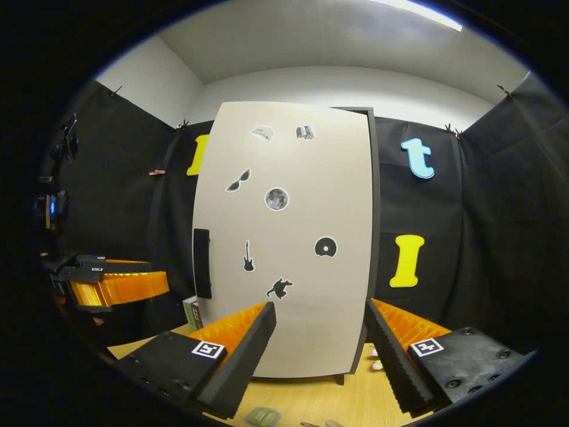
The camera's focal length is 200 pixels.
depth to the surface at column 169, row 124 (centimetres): 109.4
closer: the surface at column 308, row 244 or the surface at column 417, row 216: surface at column 308, row 244
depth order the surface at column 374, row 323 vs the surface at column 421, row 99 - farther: surface at column 421, row 99
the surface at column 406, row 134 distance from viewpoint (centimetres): 84.1
